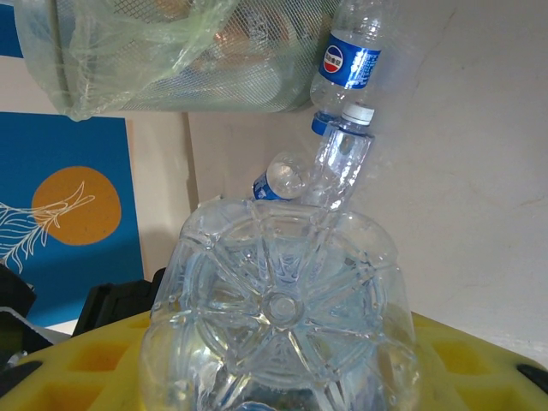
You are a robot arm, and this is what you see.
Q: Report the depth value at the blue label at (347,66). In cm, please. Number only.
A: 34.4
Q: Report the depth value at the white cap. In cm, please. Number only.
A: 35.4
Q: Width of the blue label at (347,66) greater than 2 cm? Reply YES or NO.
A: YES.
